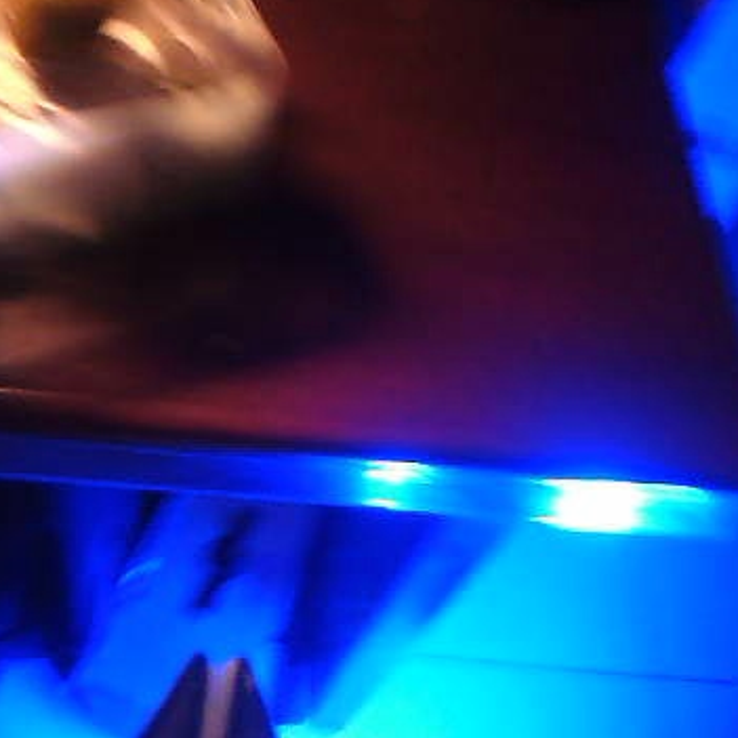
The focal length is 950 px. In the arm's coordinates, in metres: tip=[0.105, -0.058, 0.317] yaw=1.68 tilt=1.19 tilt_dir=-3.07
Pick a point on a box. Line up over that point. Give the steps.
Box: pixel (148, 99)
Where the gripper would land: below the image
Error right in the image: about -0.051 m
Error up in the image: about 0.309 m
Image right, in the arm's axes = (cos(yaw), sin(yaw)) = (cos(1.68), sin(1.68)) = (-0.109, 0.994)
Image up, in the arm's axes = (-sin(yaw), cos(yaw)) = (-0.994, -0.109)
Move = error right * image right + error up * image up = -0.051 * (-0.109, 0.994) + 0.309 * (-0.994, -0.109) = (-0.302, -0.084) m
Target = tip + move = (0.105, -0.058) + (-0.302, -0.084) = (-0.197, -0.142) m
Distance to move = sqrt((-0.302)^2 + (-0.084)^2) = 0.313 m
Already lined up (within 0.02 m)? 0.313 >= 0.02, so no
